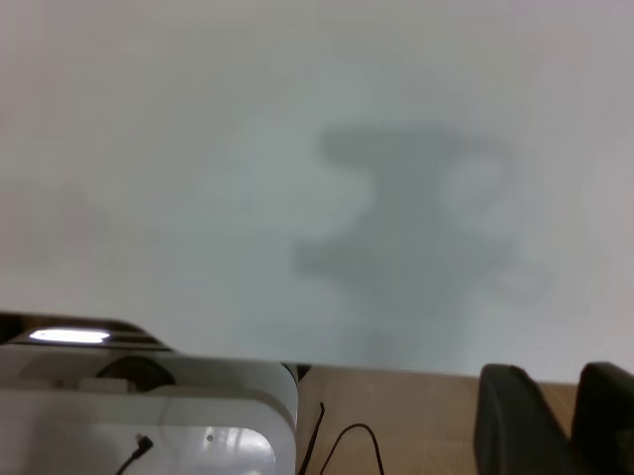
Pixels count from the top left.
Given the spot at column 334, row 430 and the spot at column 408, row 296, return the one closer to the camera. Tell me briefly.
The spot at column 408, row 296.
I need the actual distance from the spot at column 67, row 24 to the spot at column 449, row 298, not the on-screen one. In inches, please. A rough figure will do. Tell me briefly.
Looks like 13 in.
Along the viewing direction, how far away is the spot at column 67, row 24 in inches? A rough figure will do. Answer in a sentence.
The camera is 17 in from the spot at column 67, row 24.
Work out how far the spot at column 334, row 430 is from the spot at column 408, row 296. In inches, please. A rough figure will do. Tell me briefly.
Close to 44 in.
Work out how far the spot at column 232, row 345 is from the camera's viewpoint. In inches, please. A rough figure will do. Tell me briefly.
Approximately 18 in.
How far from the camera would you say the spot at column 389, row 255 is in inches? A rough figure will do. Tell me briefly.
18 in or so.
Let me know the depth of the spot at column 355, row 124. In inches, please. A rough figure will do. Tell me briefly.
Looks like 17 in.
